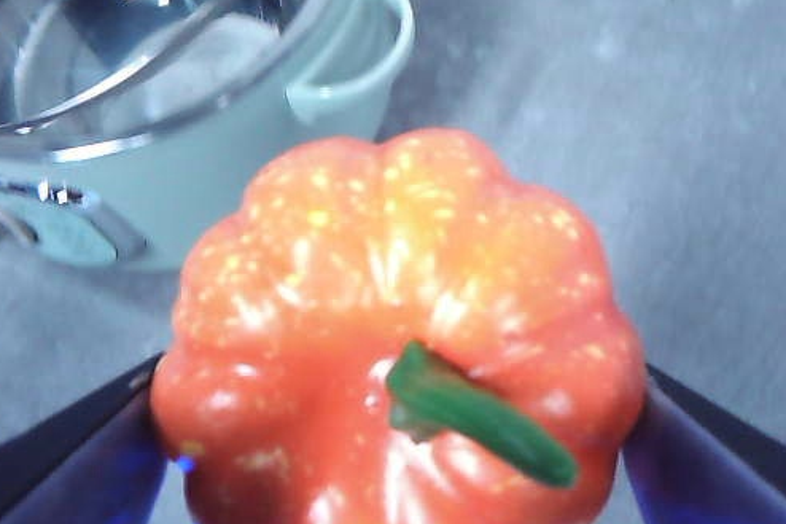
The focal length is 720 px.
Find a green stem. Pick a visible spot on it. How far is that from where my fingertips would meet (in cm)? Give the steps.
Where the fingertips would meet: at (395, 371), depth ~ 13.4 cm
Green stem: at (479, 414), depth ~ 8.4 cm
Forward = object depth - fingertip depth = 8.4 - 13.4 = -5.0 cm
Right of the fingertips ~ 1.0 cm
Down from the fingertips ~ -0.5 cm
Straight-line distance = sqrt(forward**2 + right**2 + down**2) = sqrt((-5.0)**2 + 1.0**2 + (-0.5)**2) = 5.1 cm
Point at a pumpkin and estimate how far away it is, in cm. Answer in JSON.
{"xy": [400, 411], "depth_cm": 8.5}
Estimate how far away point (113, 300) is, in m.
0.412
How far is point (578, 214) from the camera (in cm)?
10.6
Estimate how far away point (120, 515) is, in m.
0.092
